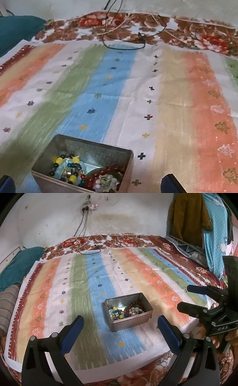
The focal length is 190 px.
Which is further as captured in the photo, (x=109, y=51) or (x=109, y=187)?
(x=109, y=51)

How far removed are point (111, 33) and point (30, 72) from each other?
464 millimetres

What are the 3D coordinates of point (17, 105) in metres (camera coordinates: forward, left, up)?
(0.495, 0.296, -0.018)

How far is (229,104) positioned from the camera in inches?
19.06

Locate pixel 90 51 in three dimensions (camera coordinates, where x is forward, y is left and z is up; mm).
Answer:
(784, 118, 196)

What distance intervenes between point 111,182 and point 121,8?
3.320 ft

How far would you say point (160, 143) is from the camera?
374 mm

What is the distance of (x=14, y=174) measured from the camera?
11.89 inches

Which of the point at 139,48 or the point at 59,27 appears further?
the point at 59,27

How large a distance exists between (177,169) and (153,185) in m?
0.057

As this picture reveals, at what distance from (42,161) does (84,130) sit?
14.7cm

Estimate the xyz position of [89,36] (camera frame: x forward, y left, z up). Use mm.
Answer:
(931, 142, 315)

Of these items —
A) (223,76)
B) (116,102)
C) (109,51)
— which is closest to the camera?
(116,102)

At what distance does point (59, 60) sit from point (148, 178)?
0.584 metres

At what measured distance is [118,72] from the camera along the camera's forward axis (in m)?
0.627

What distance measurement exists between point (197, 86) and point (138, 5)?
694 millimetres

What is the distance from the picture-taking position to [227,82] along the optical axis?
58.3cm

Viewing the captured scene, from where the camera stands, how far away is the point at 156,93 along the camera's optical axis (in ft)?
1.694

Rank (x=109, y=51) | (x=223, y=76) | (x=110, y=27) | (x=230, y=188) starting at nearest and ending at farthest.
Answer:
1. (x=230, y=188)
2. (x=223, y=76)
3. (x=109, y=51)
4. (x=110, y=27)

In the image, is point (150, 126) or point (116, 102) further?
point (116, 102)

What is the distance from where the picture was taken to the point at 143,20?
39.39 inches

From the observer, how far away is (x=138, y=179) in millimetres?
306

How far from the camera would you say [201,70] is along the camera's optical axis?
2.098 feet
